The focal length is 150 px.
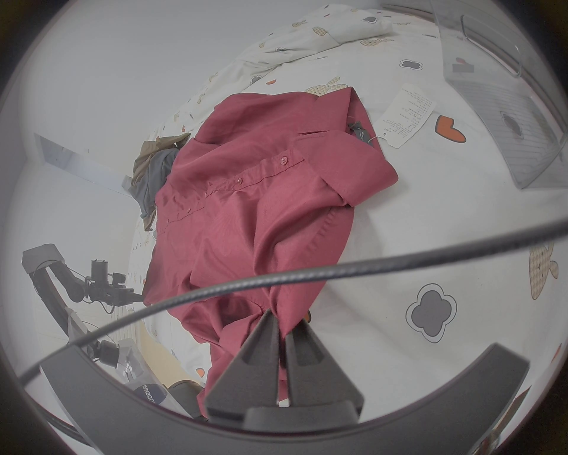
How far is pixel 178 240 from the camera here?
0.304 metres

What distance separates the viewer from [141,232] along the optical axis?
0.664 meters

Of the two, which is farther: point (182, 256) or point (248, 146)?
point (182, 256)

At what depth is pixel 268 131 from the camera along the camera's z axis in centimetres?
20.0

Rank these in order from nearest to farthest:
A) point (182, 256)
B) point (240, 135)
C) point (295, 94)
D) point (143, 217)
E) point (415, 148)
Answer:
point (415, 148)
point (295, 94)
point (240, 135)
point (182, 256)
point (143, 217)

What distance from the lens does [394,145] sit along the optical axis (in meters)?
0.133

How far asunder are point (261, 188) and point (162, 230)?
0.382 m

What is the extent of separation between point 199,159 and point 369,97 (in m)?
0.302

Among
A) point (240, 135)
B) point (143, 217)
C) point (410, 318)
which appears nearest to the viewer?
point (410, 318)

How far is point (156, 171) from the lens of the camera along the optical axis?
48.9 centimetres

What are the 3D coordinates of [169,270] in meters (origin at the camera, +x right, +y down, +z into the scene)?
(-0.262, 0.098, 0.296)

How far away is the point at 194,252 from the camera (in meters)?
0.258

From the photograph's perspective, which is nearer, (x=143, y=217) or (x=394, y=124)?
(x=394, y=124)

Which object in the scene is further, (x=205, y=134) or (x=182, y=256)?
(x=182, y=256)

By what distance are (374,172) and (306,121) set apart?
0.127 m

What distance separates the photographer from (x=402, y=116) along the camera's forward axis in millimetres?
133

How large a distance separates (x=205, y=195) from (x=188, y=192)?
71 mm

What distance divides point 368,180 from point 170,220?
455 millimetres

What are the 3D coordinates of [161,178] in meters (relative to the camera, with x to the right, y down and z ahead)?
(-0.499, -0.201, 0.509)

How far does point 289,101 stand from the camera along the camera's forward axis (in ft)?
0.605

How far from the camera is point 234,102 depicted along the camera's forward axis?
19.9 centimetres

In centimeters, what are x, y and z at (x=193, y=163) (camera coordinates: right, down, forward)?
(-17.0, -12.3, 25.3)

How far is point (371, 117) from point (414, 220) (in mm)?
143
